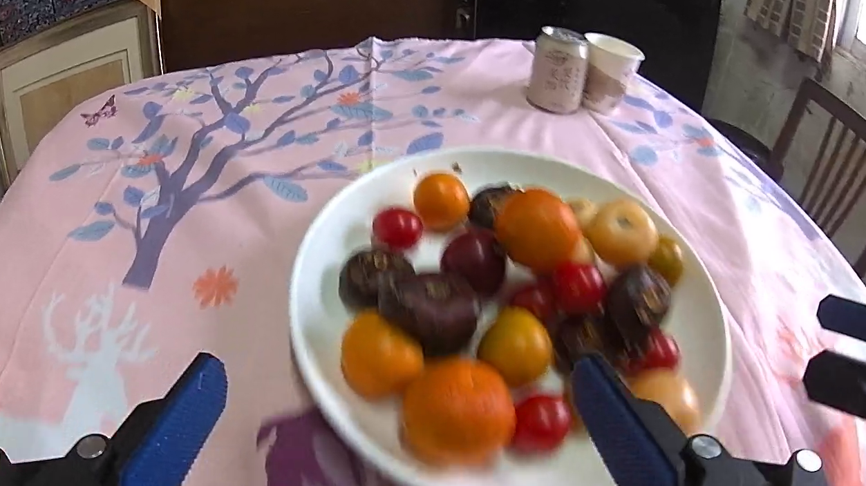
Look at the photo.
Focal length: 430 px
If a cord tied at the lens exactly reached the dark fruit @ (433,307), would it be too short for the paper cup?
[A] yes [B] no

A

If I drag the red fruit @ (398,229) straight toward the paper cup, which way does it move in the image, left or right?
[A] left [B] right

B

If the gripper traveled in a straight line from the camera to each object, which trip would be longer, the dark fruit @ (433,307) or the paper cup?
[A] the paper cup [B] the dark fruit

A

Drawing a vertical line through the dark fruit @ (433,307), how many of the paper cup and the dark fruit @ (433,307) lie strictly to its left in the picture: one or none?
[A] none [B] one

A

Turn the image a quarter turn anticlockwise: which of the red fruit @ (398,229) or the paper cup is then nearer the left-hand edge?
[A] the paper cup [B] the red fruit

A

